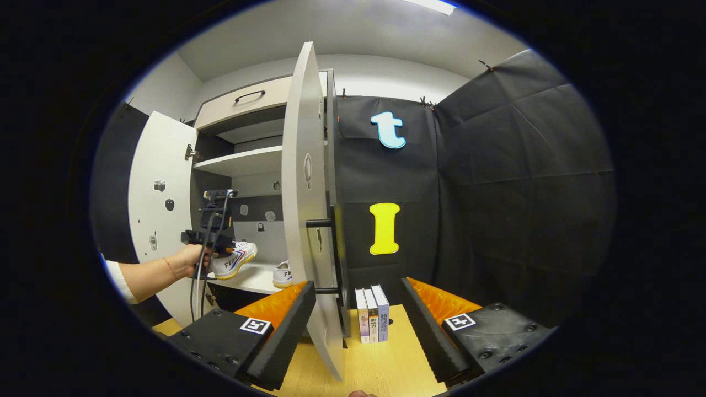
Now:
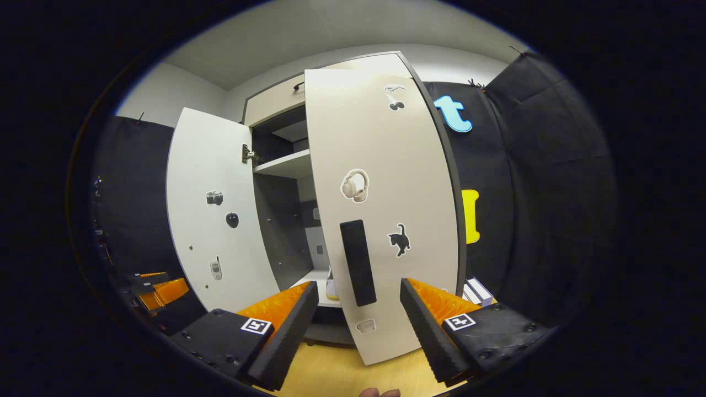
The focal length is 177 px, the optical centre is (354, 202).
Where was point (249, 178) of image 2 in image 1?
[187, 173]
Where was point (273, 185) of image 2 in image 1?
[207, 181]
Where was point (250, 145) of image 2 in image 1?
[194, 145]
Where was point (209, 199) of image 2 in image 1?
[156, 186]
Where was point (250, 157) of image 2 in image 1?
[192, 156]
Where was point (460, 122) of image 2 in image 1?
[394, 138]
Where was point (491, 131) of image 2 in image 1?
[426, 149]
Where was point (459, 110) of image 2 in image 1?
[396, 127]
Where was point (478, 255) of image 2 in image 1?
[398, 265]
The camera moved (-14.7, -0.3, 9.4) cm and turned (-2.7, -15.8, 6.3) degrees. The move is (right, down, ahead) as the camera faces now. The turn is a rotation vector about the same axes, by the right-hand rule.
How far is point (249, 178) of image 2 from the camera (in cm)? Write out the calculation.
Same point in image 1: (187, 173)
Lens distortion: too large to triangulate
Depth by eye ≈ 41.5 cm
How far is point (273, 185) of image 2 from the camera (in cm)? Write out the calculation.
Same point in image 1: (207, 181)
Lens distortion: too large to triangulate
Depth by eye ≈ 54.2 cm
